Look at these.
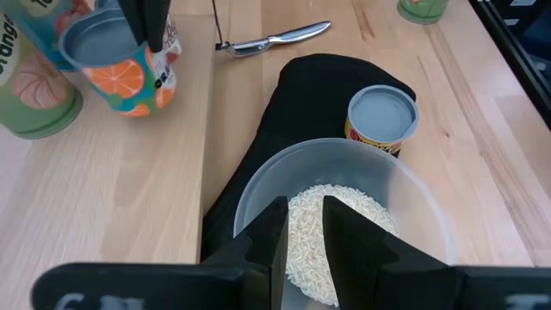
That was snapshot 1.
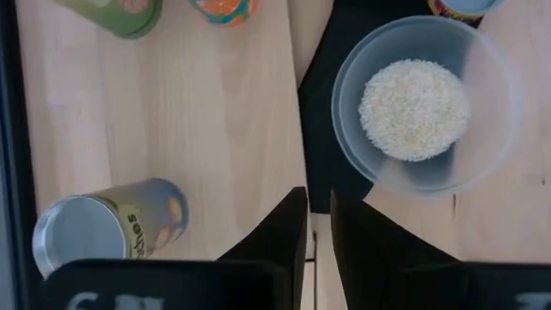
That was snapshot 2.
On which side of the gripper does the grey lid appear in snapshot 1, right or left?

right

